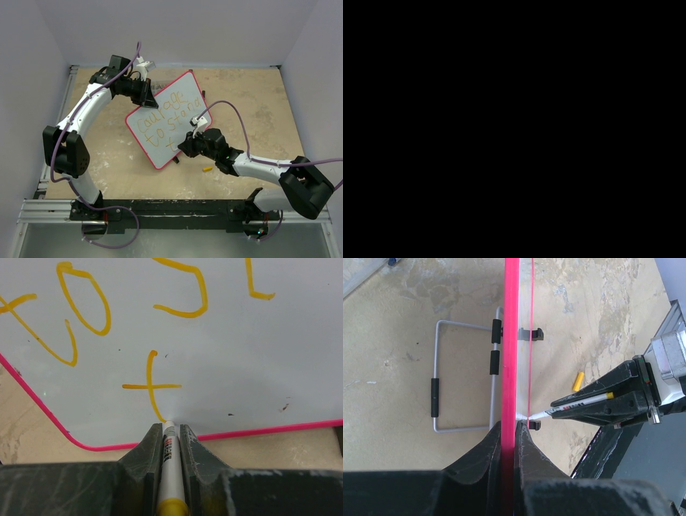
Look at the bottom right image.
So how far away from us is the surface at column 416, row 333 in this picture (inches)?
11.9 inches.

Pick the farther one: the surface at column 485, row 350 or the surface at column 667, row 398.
The surface at column 485, row 350.

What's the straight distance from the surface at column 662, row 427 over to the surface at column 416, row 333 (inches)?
26.8 inches.

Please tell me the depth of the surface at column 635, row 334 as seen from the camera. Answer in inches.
22.4 inches.

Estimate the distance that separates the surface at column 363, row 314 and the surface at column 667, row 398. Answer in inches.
13.8 inches.

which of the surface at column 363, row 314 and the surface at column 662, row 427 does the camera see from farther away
The surface at column 662, row 427.

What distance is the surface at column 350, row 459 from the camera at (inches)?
10.7 inches.

